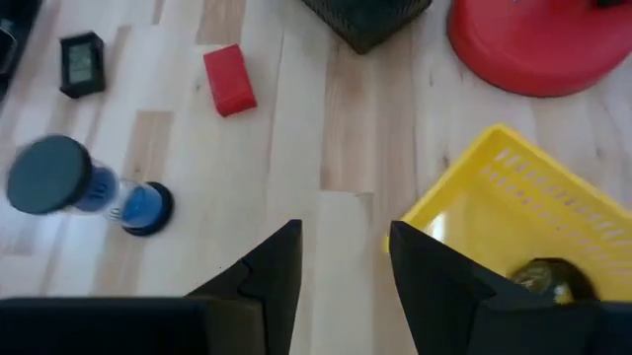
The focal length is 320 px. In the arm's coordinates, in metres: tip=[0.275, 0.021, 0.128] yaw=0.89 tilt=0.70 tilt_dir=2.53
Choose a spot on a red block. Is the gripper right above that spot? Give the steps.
Red block: pixel (229, 80)
Where the gripper would land: (342, 265)
Offset right in the image ≈ -0.096 m
Offset up in the image ≈ 0.158 m
Image right, in the arm's axes = (cos(yaw), sin(yaw)) = (cos(0.89), sin(0.89)) = (0.629, 0.777)
Image up, in the arm's axes = (-sin(yaw), cos(yaw)) = (-0.777, 0.629)
Move = offset right × image right + offset up × image up = -0.096 × (0.629, 0.777) + 0.158 × (-0.777, 0.629) = (-0.183, 0.025) m
New position = tip + move = (0.275, 0.021) + (-0.183, 0.025) = (0.092, 0.046) m
Distance to move = √((-0.183)² + 0.025²) = 0.185 m
Lined up (within 0.02 m)? 0.185 ≥ 0.02, so no
